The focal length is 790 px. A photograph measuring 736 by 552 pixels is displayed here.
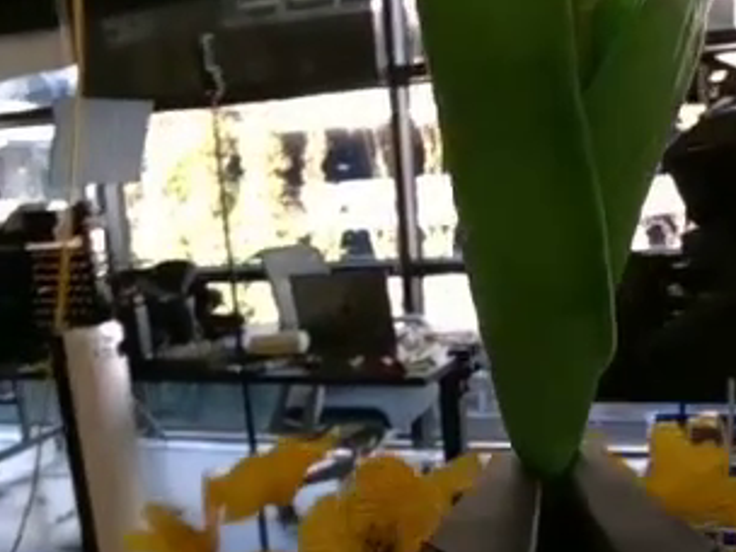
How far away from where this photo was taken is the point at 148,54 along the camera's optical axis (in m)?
3.77

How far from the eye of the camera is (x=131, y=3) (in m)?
3.77

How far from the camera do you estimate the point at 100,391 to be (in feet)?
6.58

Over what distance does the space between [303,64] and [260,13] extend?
29.1 cm

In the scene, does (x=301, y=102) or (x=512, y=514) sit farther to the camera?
(x=301, y=102)

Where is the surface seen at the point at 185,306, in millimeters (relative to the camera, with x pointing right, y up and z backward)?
(-550, -99, -2518)

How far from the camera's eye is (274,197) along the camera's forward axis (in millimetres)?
3639

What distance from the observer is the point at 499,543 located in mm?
70

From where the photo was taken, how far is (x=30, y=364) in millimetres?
2230

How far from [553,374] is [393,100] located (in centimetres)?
342.4

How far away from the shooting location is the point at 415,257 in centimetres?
344.7

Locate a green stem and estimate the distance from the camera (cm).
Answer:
[531,163], 8.9 cm

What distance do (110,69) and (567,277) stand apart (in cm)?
401.9

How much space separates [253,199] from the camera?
367.1 centimetres

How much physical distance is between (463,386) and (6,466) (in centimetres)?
260.6

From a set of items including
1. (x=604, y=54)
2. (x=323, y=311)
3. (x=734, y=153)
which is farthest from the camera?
(x=323, y=311)

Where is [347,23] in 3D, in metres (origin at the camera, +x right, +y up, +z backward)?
(-0.069, 1.067, -3.465)
